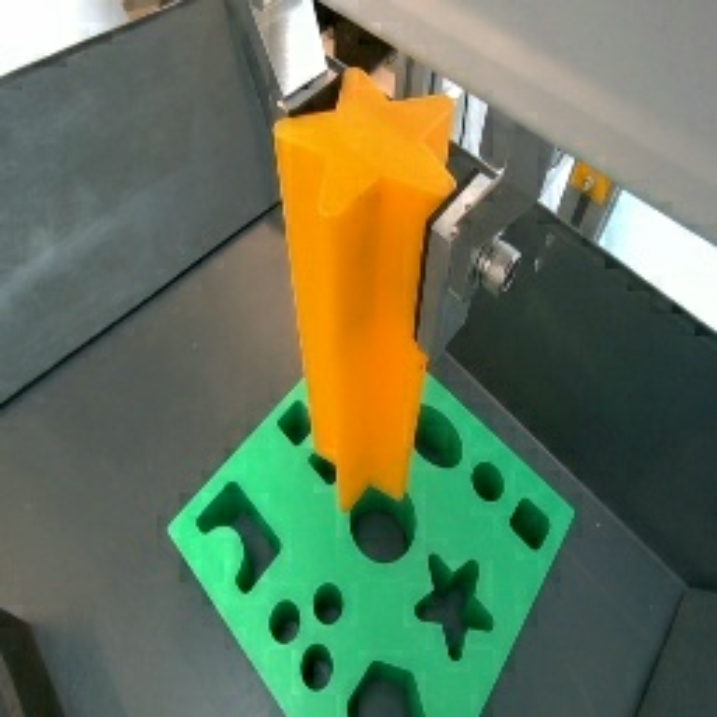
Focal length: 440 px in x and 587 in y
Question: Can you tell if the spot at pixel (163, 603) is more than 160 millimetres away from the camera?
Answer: Yes.

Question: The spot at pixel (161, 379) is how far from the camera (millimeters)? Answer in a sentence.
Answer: The camera's distance to the spot at pixel (161, 379) comes out to 451 millimetres.

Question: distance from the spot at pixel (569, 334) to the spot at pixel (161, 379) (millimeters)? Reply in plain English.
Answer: Straight-line distance, the spot at pixel (569, 334) to the spot at pixel (161, 379): 394 millimetres.

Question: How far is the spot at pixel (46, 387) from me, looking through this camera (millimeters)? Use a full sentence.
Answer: The range from the camera to the spot at pixel (46, 387) is 443 millimetres.

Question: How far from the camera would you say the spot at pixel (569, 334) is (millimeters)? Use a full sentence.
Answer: The spot at pixel (569, 334) has a depth from the camera of 374 millimetres.

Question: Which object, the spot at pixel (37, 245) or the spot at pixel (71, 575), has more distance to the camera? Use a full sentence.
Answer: Ranking the spot at pixel (37, 245) and the spot at pixel (71, 575) by depth, the farther comes out as the spot at pixel (37, 245).

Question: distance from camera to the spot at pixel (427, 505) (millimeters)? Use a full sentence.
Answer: The spot at pixel (427, 505) appears at a camera distance of 345 millimetres.

